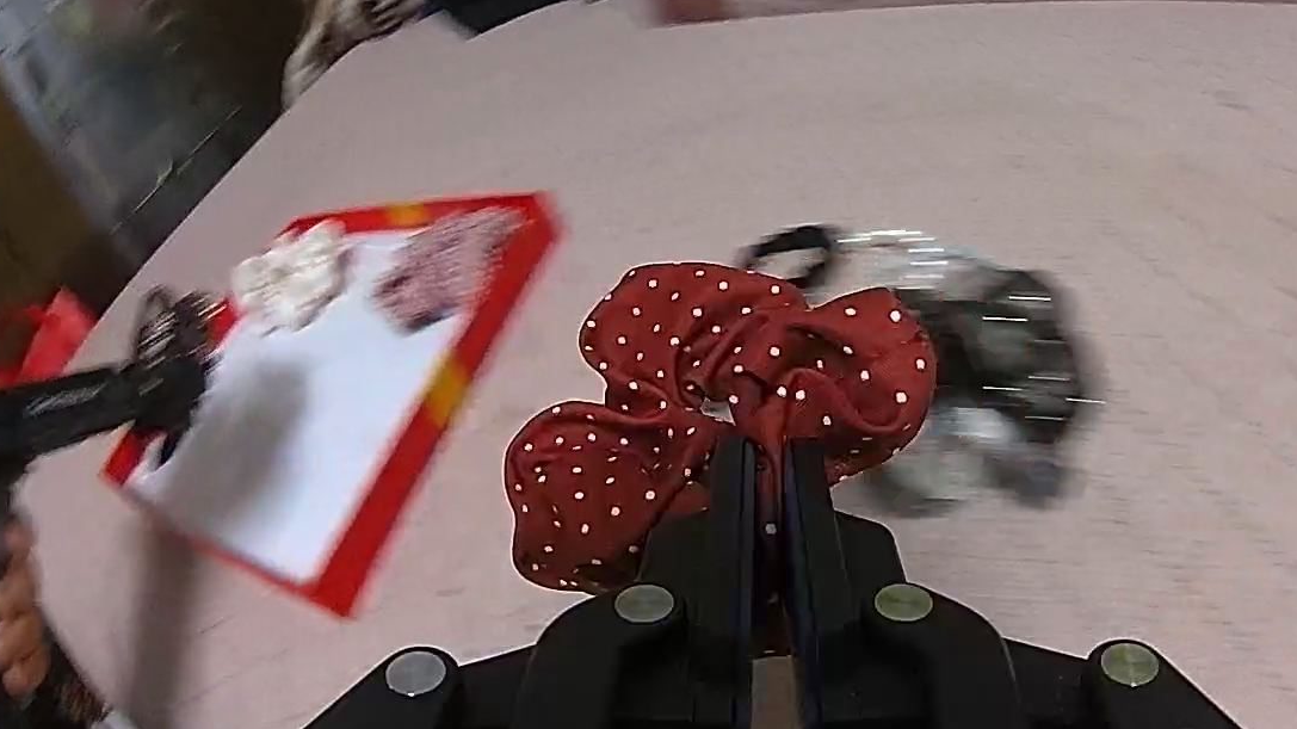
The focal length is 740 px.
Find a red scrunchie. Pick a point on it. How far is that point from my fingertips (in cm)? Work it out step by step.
Where the fingertips would meet: at (761, 469), depth ≈ 12.9 cm
Red scrunchie: at (684, 334), depth ≈ 14.2 cm
Ahead = object depth - fingertip depth = 14.2 - 12.9 = 1.3 cm
Right of the fingertips ≈ -1.5 cm
Down from the fingertips ≈ -2.3 cm
Total distance = √(ahead² + right² + down²) = √(1.3² + (-1.5)² + (-2.3)²) = 3.0 cm
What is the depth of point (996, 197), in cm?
35.8
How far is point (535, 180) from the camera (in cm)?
49.2
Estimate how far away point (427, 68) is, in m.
0.725
